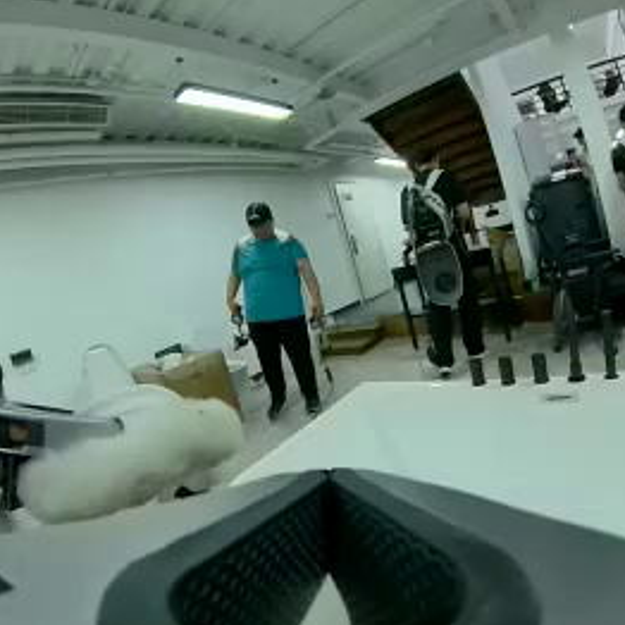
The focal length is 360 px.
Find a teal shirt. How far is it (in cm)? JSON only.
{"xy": [265, 265], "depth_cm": 243.7}
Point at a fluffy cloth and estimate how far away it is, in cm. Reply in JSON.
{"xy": [175, 440], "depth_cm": 25.8}
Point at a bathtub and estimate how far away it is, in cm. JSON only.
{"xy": [583, 456], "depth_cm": 83.1}
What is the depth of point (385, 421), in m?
1.239
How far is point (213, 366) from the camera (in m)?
2.623
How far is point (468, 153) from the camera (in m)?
4.250
